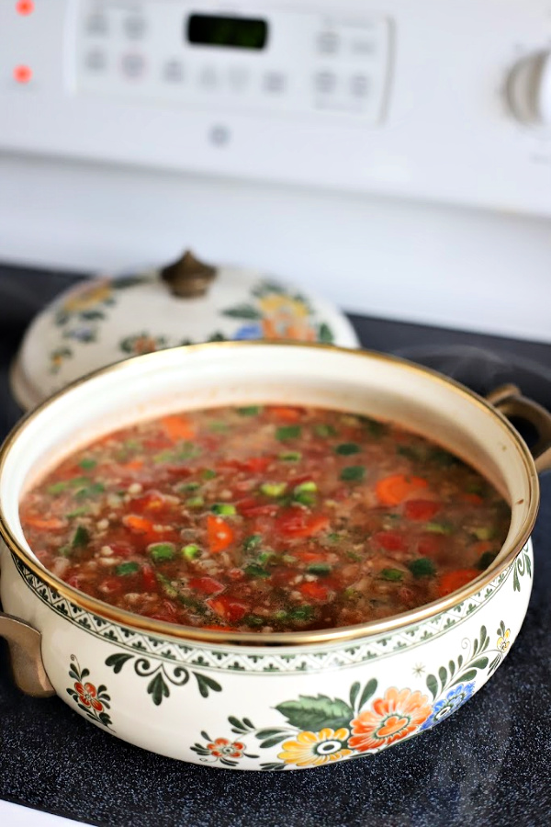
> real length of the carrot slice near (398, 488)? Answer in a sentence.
Measured along its longest side, the carrot slice near (398, 488) is about 2.7cm.
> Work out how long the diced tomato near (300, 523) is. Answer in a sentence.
The length of the diced tomato near (300, 523) is about 2.5cm.
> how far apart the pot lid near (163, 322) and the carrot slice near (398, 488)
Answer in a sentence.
Taking depth into account, the pot lid near (163, 322) and the carrot slice near (398, 488) are 19.2cm apart.
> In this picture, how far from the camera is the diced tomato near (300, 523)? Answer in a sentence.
The diced tomato near (300, 523) lies at roughly 70.2cm from the camera.
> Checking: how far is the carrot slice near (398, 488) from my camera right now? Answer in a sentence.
Judging by eye, the carrot slice near (398, 488) is 74.2cm from the camera.
